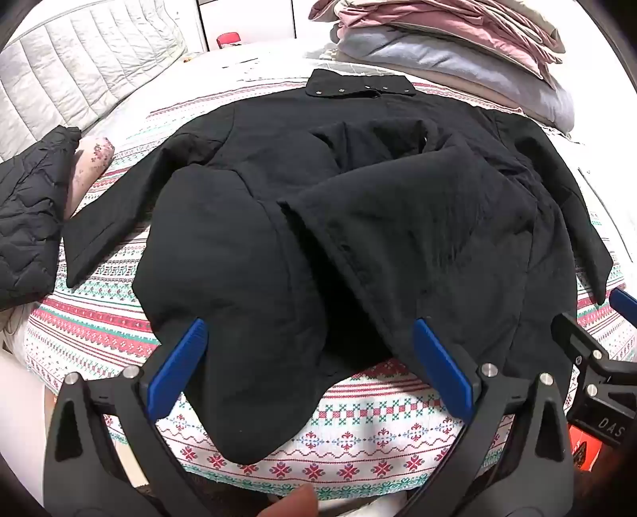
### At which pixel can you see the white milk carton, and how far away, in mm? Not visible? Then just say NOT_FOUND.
NOT_FOUND

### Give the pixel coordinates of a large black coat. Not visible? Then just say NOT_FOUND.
[319, 223]

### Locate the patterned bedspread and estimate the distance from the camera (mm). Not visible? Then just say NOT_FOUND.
[358, 434], 148 millimeters

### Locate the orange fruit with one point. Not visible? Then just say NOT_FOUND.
NOT_FOUND

